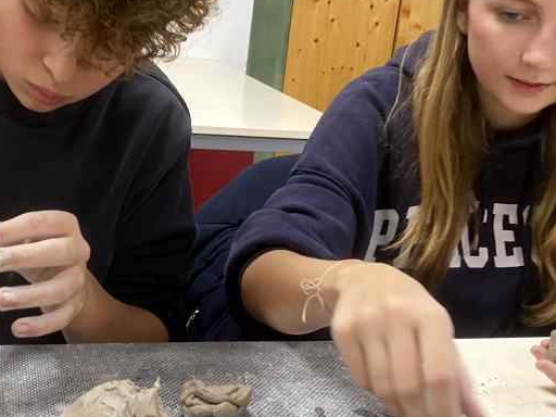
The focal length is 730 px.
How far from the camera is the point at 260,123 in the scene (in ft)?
6.81

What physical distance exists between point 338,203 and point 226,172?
1682 mm

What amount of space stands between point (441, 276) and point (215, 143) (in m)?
0.85

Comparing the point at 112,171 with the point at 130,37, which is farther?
the point at 112,171

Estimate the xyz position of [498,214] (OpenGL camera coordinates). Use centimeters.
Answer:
(41, -1, -144)

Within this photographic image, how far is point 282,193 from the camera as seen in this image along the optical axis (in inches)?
47.4

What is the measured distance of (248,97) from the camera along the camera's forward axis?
2.52 meters

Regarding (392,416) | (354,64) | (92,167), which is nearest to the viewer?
(392,416)

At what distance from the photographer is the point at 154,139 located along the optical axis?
1.20m

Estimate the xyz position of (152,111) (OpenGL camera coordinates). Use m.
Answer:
(-0.21, 0.16, -1.19)

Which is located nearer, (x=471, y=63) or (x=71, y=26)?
(x=71, y=26)

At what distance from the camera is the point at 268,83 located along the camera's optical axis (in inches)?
148

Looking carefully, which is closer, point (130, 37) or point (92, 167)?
point (130, 37)

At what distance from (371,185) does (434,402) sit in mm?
600

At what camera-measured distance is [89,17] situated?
2.64 feet

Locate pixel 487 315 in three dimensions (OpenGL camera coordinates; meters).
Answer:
(0.38, -0.20, -1.45)

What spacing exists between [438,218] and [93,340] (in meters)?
0.64

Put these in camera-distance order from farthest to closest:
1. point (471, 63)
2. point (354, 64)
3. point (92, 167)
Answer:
point (354, 64) → point (471, 63) → point (92, 167)

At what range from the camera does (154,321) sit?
1.21 metres

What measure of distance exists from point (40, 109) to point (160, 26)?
29 centimetres

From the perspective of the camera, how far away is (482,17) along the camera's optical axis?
1317 millimetres

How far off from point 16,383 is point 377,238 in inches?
29.0

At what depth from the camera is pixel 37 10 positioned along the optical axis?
0.82 meters
